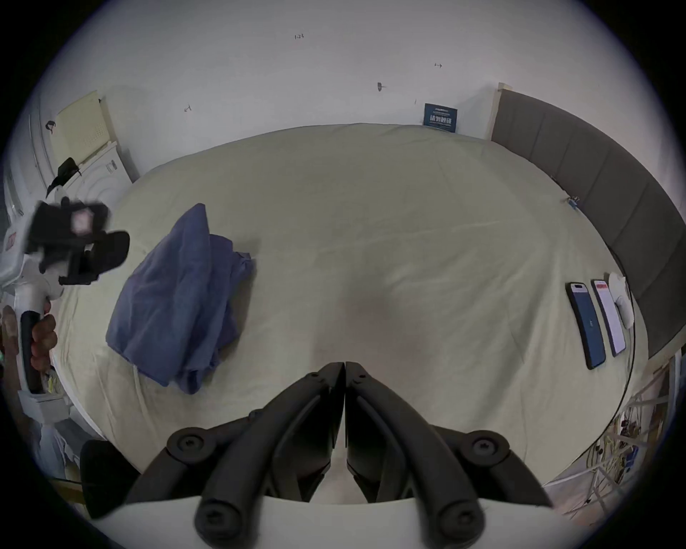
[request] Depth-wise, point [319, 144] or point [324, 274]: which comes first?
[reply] Point [324, 274]
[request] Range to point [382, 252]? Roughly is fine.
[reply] Approx. 25 cm
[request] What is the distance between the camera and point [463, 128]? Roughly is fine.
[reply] Approx. 74 cm
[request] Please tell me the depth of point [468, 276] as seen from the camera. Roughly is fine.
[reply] Approx. 22 cm
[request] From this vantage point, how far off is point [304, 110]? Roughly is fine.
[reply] Approx. 73 cm
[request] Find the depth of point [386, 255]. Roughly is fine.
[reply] Approx. 24 cm
